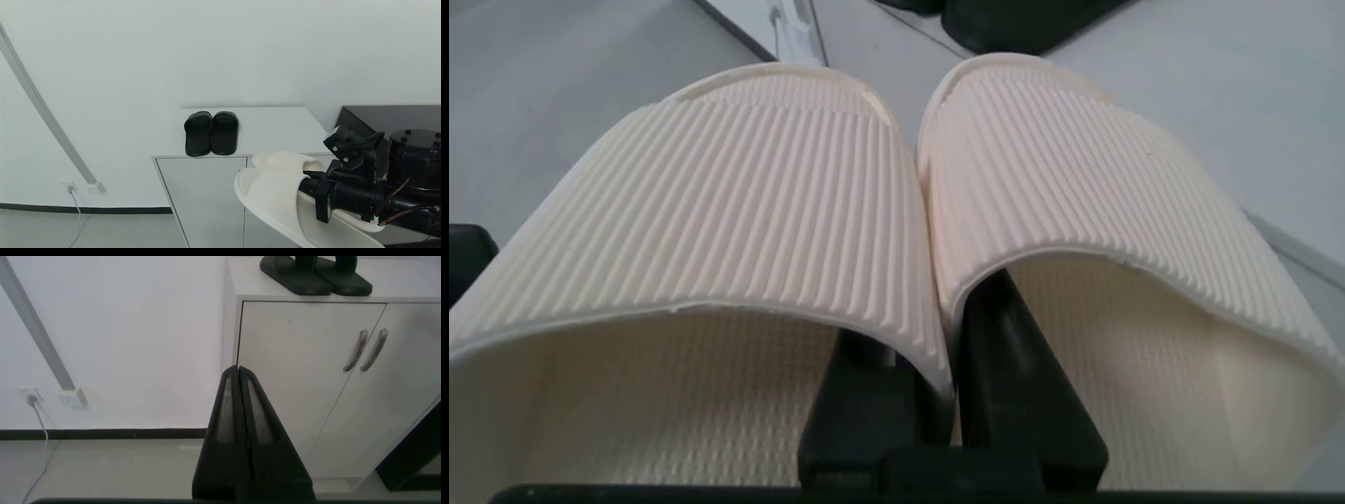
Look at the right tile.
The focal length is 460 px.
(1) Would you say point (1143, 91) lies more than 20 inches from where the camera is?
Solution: Nope.
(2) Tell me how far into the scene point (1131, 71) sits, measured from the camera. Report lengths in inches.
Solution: Roughly 13.0 inches.
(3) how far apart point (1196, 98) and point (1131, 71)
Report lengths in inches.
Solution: Roughly 1.9 inches.
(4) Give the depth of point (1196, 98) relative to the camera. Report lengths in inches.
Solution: Roughly 12.3 inches.
